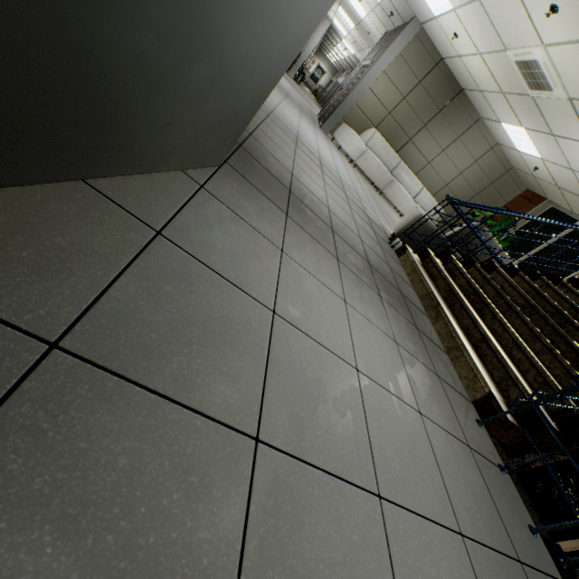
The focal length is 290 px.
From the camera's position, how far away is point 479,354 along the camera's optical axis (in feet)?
9.07

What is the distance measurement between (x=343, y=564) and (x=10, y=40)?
4.03ft

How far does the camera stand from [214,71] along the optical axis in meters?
0.91

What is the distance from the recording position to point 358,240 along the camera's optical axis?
9.93ft

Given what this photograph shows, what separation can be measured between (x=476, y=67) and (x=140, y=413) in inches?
357

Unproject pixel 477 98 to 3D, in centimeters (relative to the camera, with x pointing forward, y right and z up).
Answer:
(759, 492, 502)

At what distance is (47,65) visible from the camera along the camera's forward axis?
526mm

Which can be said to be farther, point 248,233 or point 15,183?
point 248,233

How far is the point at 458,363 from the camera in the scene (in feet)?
8.44

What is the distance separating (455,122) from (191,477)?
35.1 feet

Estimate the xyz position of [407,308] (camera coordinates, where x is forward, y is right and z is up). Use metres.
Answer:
(2.71, 1.11, -0.17)

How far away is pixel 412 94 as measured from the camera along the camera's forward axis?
26.5ft

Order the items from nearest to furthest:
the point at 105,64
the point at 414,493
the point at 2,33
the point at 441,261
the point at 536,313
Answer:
the point at 2,33
the point at 105,64
the point at 414,493
the point at 536,313
the point at 441,261

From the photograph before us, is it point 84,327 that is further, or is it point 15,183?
point 15,183

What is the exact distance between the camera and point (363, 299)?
198 centimetres

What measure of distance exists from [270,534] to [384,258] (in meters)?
3.16

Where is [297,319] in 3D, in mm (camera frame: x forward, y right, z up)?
(1234, 33, -129)

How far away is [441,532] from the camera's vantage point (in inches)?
40.9

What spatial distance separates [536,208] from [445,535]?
1086cm

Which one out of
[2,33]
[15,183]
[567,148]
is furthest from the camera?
[567,148]

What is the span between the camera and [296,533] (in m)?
0.67

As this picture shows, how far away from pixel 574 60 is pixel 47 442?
22.0ft
